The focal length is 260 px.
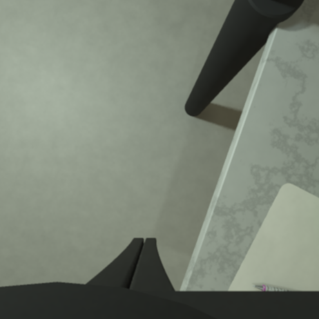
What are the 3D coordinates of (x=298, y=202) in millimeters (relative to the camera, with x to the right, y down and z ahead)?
(209, 65, 395)

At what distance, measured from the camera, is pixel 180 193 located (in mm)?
1322

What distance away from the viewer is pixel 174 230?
1325 mm

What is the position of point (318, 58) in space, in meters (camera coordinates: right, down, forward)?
(0.239, -0.152, 0.392)

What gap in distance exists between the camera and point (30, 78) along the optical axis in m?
1.318

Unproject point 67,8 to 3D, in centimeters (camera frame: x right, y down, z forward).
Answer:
(-45.2, -73.9, 131.3)

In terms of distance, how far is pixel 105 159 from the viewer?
1321 millimetres

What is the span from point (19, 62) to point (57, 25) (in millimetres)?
259

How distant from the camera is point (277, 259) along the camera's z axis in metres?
0.396

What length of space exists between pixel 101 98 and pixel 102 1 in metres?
0.480

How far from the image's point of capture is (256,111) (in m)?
0.394

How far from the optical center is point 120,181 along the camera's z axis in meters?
1.323

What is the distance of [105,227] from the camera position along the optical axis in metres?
1.326

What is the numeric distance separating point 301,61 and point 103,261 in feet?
4.086

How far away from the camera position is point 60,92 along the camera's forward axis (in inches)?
51.90
